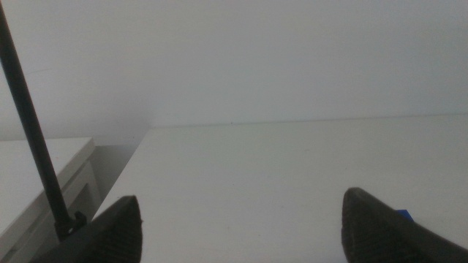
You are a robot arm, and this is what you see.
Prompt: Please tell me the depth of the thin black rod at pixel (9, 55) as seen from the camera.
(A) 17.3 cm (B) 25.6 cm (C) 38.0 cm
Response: (C)

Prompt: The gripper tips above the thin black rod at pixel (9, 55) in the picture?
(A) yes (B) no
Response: (B)

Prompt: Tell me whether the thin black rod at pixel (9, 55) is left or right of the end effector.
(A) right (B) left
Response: (B)

